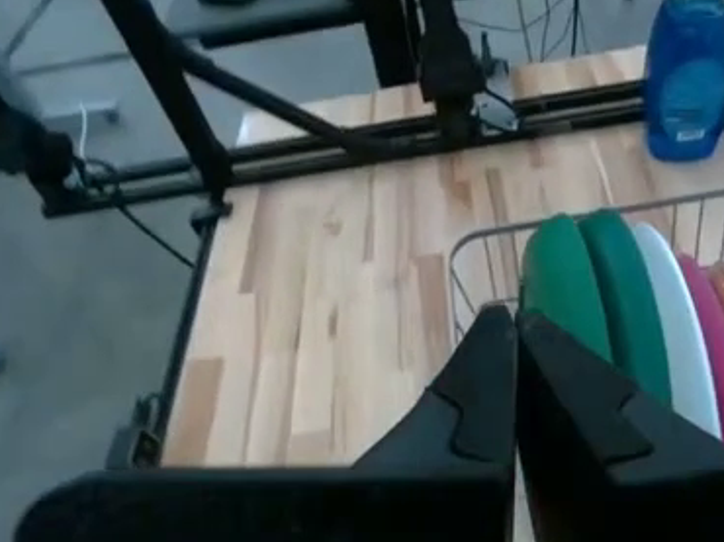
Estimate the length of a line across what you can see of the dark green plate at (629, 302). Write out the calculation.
Actual span ≈ 3.4 cm
Opposite edges: (605, 314), (655, 301)
Apparent span = √((655 - 605)² + (314 - 301)²) = 52 px
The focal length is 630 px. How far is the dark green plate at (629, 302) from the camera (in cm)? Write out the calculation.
Distance from the camera = focal length × actual span / apparent span = 630 × 3.4 / 52 = 41.2 cm
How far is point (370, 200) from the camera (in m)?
0.88
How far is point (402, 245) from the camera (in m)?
0.82
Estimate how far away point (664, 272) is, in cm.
44.1
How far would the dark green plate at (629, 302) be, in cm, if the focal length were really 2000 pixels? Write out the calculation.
Distance from the camera = focal length × actual span / apparent span = 2000 × 3.4 / 52 = 130.8 cm
